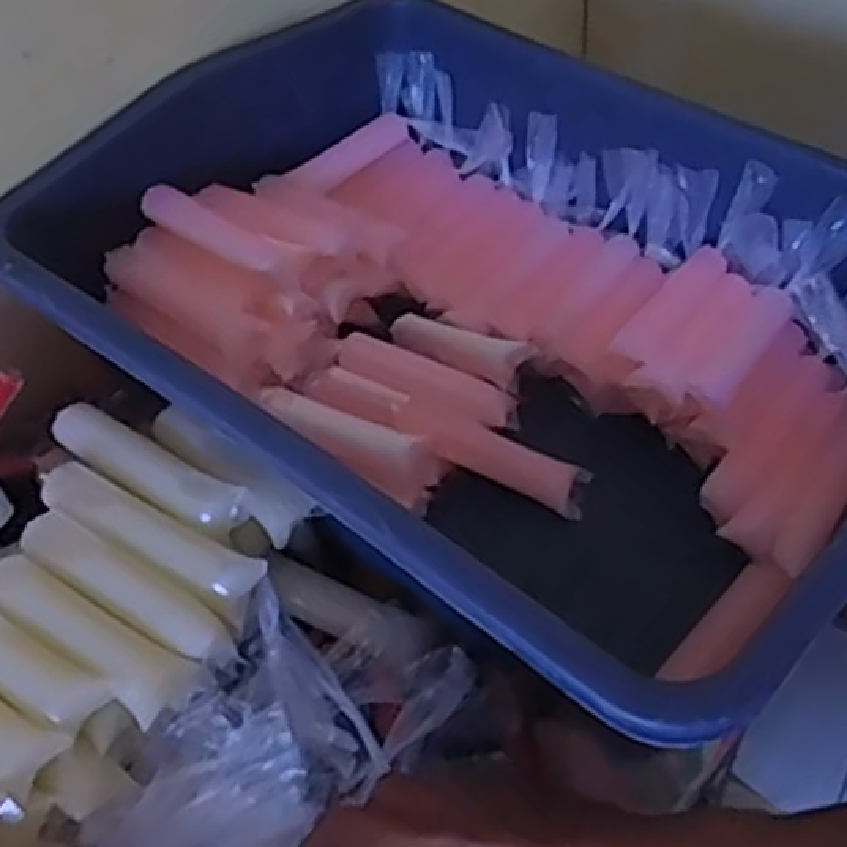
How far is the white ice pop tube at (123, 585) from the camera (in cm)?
45.8
